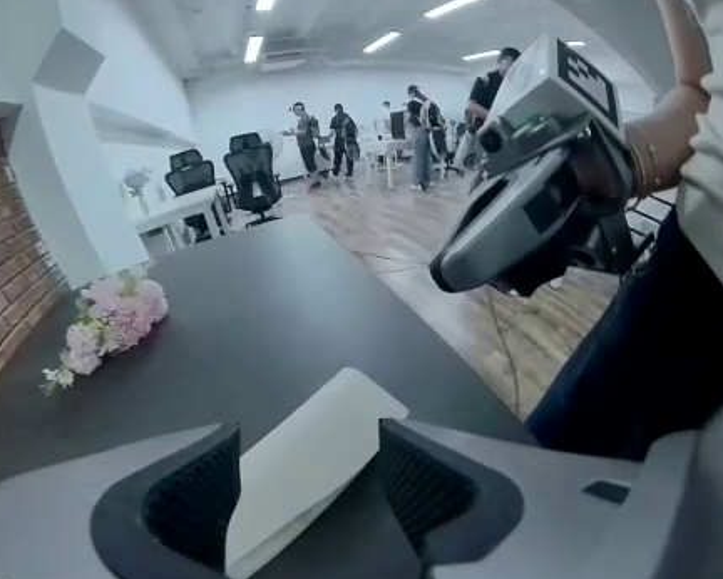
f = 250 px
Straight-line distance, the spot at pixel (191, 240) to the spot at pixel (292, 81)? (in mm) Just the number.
3922
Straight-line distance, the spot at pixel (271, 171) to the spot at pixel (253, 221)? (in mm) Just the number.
766
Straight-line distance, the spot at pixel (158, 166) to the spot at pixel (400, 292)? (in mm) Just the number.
2634
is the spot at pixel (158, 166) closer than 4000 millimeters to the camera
yes
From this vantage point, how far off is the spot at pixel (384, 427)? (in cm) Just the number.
8.8
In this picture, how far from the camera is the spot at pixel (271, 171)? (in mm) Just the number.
2450
